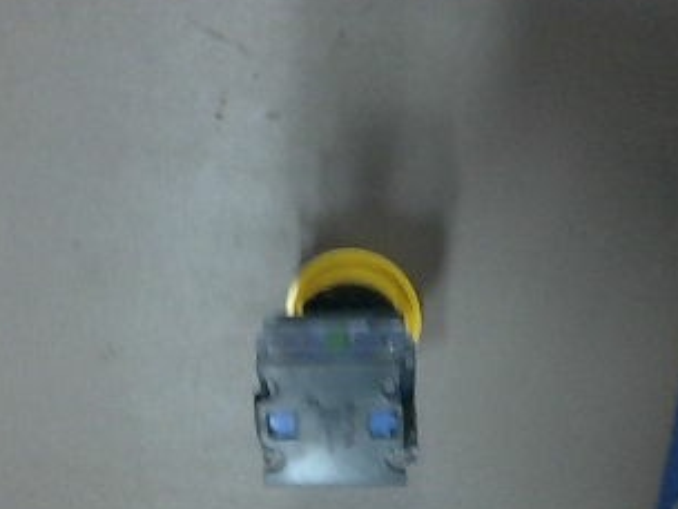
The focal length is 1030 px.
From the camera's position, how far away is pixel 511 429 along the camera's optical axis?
0.310 m

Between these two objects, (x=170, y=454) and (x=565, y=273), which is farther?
(x=170, y=454)

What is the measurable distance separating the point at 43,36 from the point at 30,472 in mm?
134

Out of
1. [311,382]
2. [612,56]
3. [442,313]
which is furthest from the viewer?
[442,313]

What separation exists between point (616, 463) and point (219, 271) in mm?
132

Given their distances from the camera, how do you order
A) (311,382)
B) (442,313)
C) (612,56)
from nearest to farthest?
(311,382), (612,56), (442,313)

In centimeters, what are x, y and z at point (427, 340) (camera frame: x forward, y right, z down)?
(30.4, 2.6, 2.5)

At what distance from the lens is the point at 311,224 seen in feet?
0.977

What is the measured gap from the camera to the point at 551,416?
30.7cm

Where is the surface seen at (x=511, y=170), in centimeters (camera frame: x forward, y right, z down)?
(28.9, 4.9, -2.4)

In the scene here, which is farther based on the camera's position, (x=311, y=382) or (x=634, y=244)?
(x=634, y=244)

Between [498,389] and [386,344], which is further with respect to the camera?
[498,389]

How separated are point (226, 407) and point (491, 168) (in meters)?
0.107

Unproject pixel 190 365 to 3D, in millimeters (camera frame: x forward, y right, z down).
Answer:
(312, -44, 33)

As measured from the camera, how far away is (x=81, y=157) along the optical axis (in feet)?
0.978

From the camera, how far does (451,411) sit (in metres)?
0.310

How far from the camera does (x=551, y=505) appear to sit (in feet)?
1.033

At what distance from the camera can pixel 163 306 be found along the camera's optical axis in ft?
1.011

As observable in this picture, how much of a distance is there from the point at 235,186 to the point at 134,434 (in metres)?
0.085

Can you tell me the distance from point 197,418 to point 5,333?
0.063 m

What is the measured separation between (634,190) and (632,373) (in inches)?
2.17

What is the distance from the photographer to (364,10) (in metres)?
0.281

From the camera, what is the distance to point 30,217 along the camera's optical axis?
30.4 centimetres
